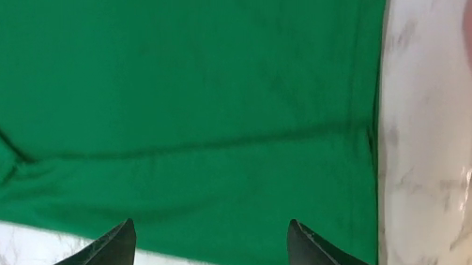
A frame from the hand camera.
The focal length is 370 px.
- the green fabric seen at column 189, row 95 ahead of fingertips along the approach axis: 16cm
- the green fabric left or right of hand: left
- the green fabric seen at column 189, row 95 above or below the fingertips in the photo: above
